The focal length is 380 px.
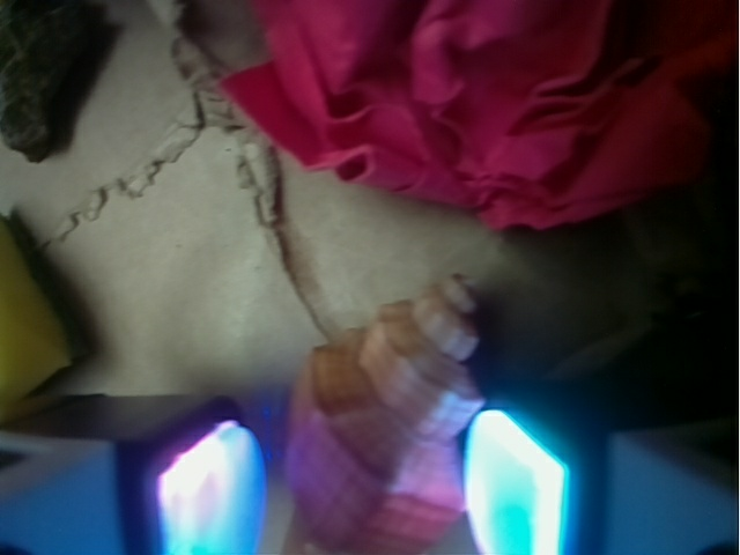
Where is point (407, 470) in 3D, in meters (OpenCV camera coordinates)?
(0.009, 0.030, 0.061)

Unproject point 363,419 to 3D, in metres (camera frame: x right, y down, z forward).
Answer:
(0.002, 0.022, 0.062)

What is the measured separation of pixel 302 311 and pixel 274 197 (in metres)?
0.024

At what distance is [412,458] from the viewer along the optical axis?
61 millimetres

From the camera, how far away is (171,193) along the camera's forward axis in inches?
3.27

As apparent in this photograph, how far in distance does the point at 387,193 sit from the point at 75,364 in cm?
8.4

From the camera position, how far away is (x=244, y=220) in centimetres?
8.1

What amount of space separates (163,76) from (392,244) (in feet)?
0.209

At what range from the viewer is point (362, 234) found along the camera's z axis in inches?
3.00

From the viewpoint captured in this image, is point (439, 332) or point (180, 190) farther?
point (180, 190)

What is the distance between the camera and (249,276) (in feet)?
0.267

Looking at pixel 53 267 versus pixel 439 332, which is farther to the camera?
pixel 53 267

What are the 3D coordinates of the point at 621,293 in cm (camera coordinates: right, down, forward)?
(4.9, 0.2, 6.6)

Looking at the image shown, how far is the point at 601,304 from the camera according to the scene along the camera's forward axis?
0.068 meters

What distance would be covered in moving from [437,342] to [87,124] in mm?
93

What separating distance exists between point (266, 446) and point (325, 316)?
1.28 inches

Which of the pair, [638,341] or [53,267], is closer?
[638,341]

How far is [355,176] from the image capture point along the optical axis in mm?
61

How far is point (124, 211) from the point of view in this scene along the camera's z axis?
0.278 ft

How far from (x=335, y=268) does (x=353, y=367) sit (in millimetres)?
21

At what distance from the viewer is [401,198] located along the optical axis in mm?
74
